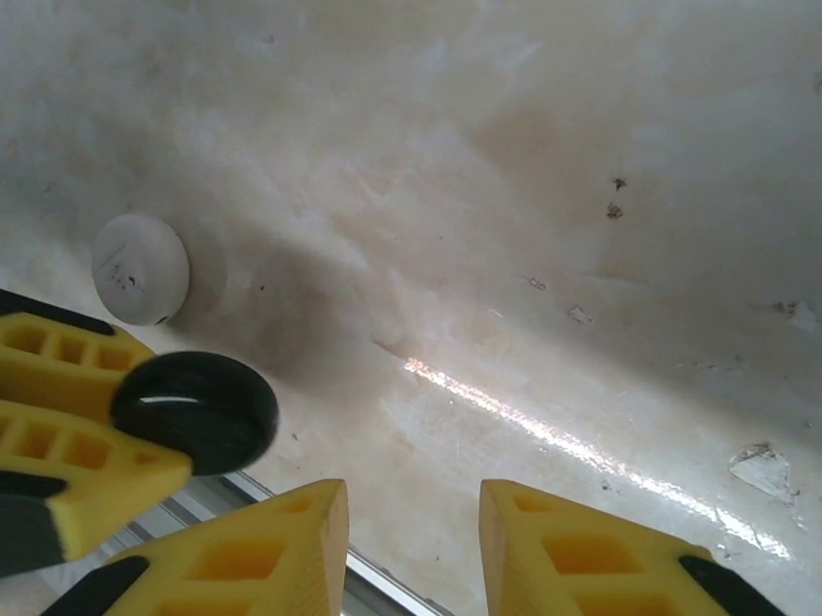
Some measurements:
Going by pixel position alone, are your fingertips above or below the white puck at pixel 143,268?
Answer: Below.
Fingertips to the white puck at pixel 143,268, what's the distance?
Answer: 17.0 cm.
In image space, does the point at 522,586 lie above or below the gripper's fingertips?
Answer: Below.
